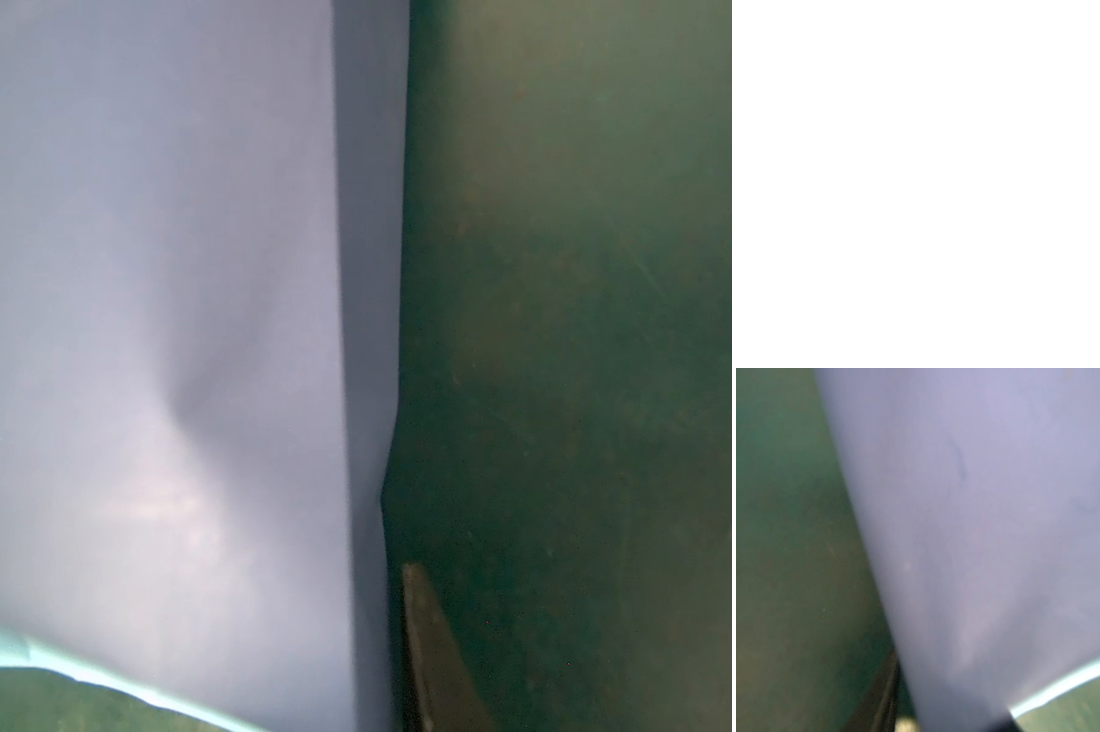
Along the camera's viewing axis, pixel (740, 701) is 104 millimetres out.
From where the picture was taken, pixel (748, 526) is about 112 millimetres away.
From the lens, pixel (800, 510) is about 116 millimetres away.
From where the picture was taken, pixel (754, 531) is about 112 millimetres away.
The range from the camera to pixel (783, 636) is 109 millimetres.
In camera coordinates, pixel (857, 590) has a depth of 116 millimetres.
